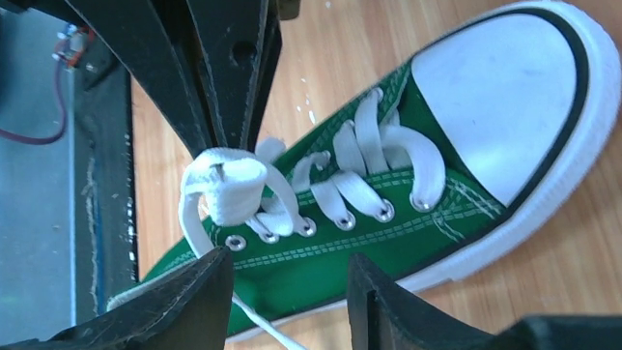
[request] Which way should the wrist camera pan, left or right, to push the shoe out of the image soonest? Return JSON.
[reply] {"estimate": "left"}
[request] Told to pick the object farther right in the photo, which should the robot choose: the shoe or the white shoelace? Return JSON.
[reply] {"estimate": "the shoe"}
